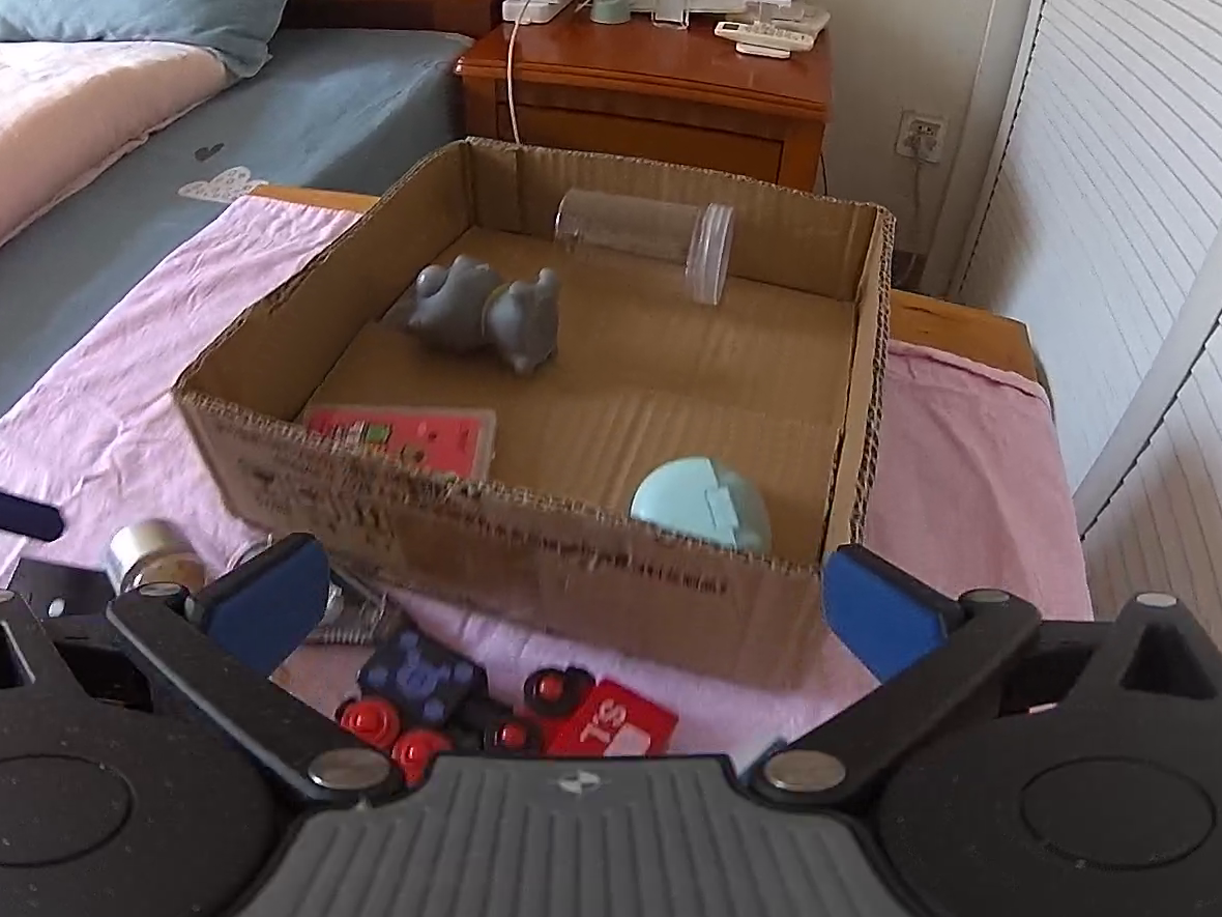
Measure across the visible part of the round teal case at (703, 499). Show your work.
True size ≈ 5.0 cm
Endpoints: (644, 479), (768, 521)
Size in the image = √((768 - 644)² + (521 - 479)²) = 131 px
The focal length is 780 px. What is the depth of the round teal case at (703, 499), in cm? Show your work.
Depth = focal length × true size / size in the image = 780 × 5.0 / 131 = 29.8 cm
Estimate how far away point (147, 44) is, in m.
0.891
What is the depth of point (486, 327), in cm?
34.6
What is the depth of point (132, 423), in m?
0.356
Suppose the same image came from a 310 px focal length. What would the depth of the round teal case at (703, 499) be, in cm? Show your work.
Depth = focal length × true size / size in the image = 310 × 5.0 / 131 = 11.8 cm
